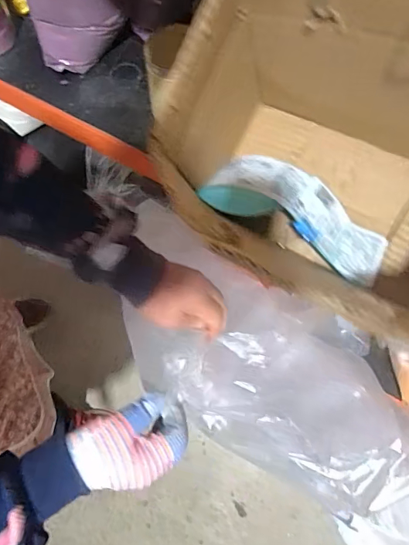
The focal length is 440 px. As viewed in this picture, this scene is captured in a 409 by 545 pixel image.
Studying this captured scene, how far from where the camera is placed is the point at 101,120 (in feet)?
2.191

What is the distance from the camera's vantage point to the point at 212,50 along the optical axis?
9.79 inches

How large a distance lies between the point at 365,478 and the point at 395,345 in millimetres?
469

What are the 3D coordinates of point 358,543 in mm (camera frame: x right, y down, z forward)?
(304, 567, 1057)

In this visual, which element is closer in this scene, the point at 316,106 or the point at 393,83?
the point at 393,83

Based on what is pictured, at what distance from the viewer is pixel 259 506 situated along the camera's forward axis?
3.729 ft

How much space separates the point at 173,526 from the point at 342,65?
1.097 metres

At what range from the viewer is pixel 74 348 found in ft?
3.856

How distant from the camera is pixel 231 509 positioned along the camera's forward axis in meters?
1.131

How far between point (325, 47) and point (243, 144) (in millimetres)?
135

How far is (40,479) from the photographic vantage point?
373mm

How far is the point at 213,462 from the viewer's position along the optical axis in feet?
3.801

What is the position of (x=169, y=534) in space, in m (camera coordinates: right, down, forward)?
(-0.102, 0.611, 1.089)

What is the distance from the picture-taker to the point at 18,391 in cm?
73.6

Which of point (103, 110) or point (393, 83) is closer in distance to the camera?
point (393, 83)

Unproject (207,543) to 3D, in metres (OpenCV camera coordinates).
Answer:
(-0.014, 0.627, 1.100)

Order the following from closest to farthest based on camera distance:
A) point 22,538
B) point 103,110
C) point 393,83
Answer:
point 393,83, point 22,538, point 103,110

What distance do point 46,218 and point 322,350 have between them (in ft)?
1.440

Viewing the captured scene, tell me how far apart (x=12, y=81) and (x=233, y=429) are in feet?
2.169

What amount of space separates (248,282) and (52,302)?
78.1 centimetres

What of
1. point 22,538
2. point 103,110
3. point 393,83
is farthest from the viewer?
point 103,110

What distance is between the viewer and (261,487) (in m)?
1.151

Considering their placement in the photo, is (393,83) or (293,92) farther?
(293,92)
